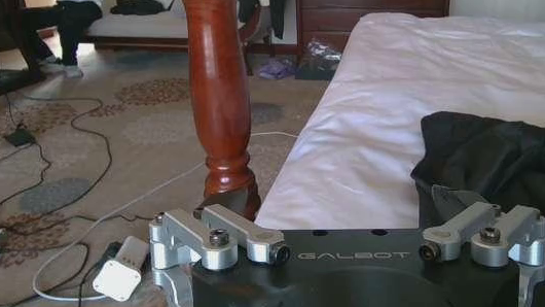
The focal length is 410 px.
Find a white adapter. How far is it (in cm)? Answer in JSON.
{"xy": [117, 280], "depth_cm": 107.0}
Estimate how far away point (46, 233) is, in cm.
135.4
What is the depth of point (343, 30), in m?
3.162
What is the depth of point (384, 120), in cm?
64.1
